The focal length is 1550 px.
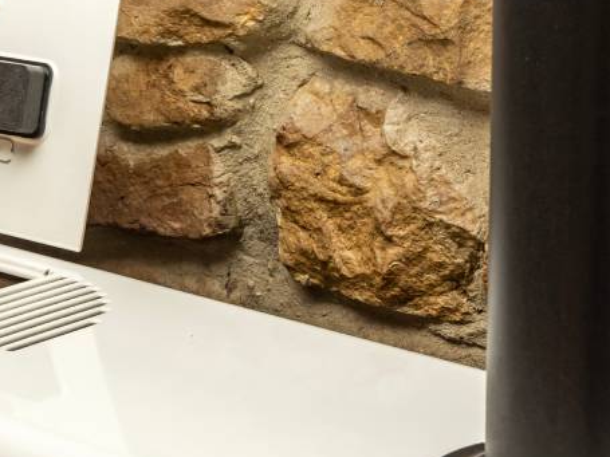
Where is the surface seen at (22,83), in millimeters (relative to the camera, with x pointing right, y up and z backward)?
(-204, 105, -1114)

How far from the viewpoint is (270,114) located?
3.82ft

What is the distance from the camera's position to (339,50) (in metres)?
1.11

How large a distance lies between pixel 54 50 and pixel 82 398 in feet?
1.06

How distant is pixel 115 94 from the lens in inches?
48.2

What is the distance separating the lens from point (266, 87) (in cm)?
116

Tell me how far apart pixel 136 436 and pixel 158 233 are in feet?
1.32

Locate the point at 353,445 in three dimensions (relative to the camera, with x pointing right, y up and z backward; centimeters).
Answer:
(3, -12, -84)

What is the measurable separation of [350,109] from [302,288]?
0.49ft

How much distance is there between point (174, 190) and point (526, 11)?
1.77 ft

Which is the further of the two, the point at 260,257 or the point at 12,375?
the point at 260,257

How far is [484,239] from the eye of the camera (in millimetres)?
1065

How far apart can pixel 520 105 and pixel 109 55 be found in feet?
1.48

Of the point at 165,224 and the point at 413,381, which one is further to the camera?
the point at 165,224

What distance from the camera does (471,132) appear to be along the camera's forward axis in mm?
1062

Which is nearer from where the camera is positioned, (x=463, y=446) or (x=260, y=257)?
(x=463, y=446)

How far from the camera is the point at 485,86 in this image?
3.41 feet

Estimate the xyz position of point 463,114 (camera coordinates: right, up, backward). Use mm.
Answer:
(104, 76, -1064)

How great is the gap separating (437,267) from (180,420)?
28 centimetres

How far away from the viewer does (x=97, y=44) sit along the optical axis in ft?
3.61

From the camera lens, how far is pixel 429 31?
3.46ft
